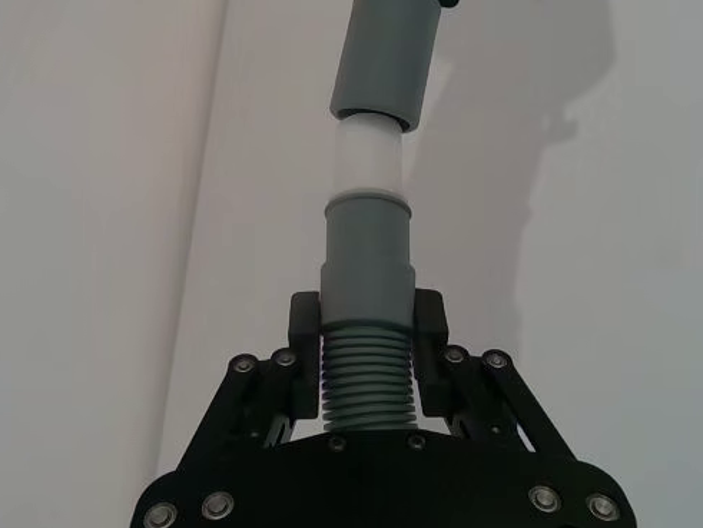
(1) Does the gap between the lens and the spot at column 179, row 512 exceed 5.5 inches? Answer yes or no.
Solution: no
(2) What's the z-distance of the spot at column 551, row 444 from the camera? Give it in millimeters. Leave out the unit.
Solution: 121
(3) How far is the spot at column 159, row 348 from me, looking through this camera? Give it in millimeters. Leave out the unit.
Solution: 365
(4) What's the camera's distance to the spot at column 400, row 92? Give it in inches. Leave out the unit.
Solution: 6.1
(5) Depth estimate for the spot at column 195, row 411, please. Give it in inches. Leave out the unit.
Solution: 13.1
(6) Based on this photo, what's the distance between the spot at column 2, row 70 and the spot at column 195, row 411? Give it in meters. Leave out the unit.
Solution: 0.233
